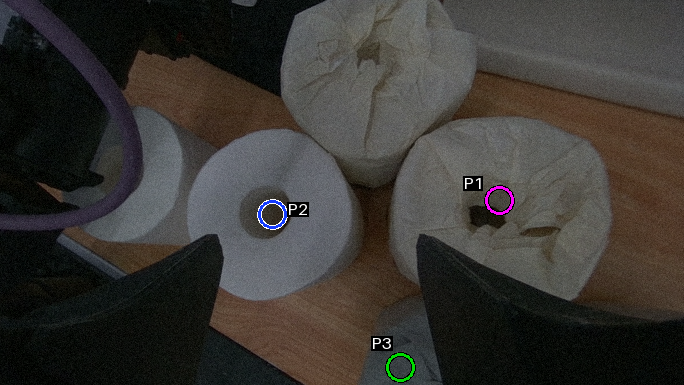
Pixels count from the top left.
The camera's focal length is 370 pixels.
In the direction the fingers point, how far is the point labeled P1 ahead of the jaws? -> 5.5 centimetres
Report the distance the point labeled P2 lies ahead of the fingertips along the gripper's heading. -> 8.6 centimetres
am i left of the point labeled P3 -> yes
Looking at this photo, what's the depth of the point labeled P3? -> 19.4 centimetres
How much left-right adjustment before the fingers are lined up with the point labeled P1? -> right 10.5 centimetres
